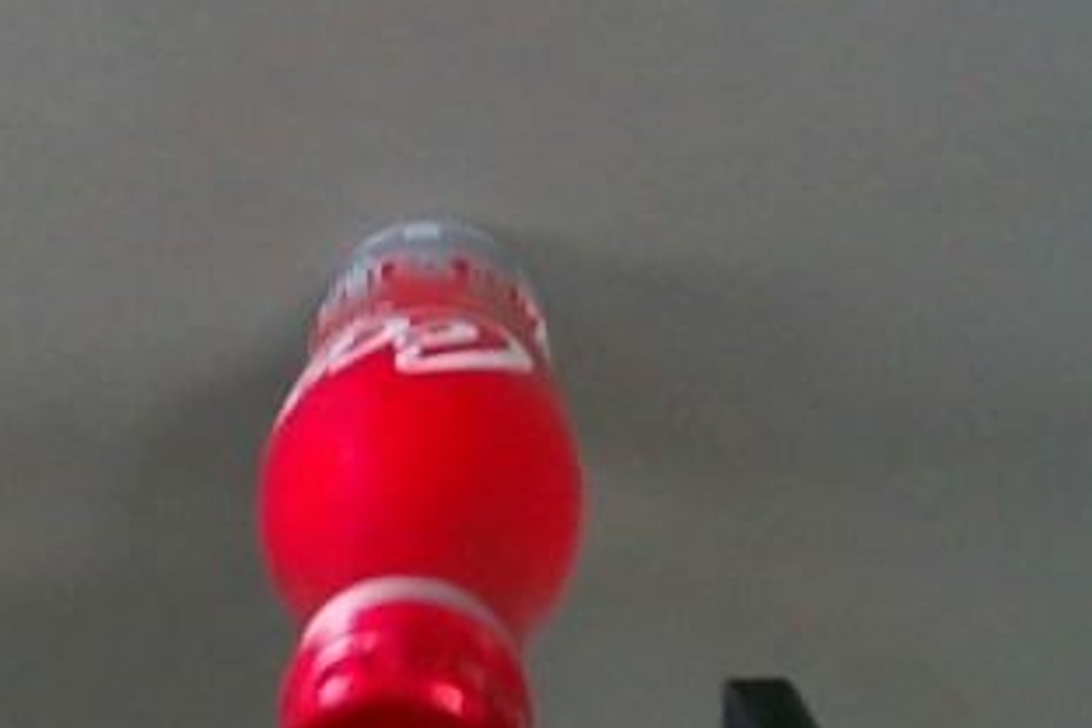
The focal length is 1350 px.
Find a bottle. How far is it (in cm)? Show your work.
Position in the image: (418, 488)
Edges: (267, 554), (572, 554)
Size in pixels = 572 - 267 = 305 px
True size ≈ 4.5 cm
Depth = focal length × true size / size in pixels = 1350 × 4.5 / 305 = 19.9 cm
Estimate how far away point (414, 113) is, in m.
0.30
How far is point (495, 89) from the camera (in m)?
0.30
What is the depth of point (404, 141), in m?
0.31
